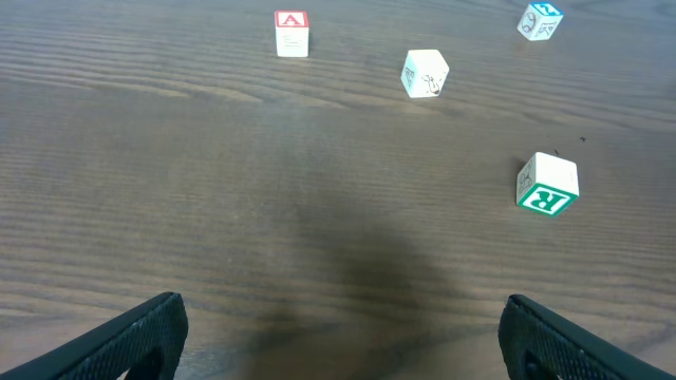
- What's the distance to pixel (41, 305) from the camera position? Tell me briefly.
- Looks like 7.2 inches.
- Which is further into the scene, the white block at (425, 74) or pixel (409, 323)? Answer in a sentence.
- The white block at (425, 74) is deeper.
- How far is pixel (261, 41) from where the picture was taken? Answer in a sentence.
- I'd estimate 13.5 inches.
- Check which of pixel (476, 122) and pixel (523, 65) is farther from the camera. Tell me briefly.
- Pixel (523, 65), by depth.
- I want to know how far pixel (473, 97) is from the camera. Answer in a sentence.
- Pixel (473, 97) sits about 12.9 inches away.
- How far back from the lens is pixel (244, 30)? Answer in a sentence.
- Its depth is about 13.9 inches.
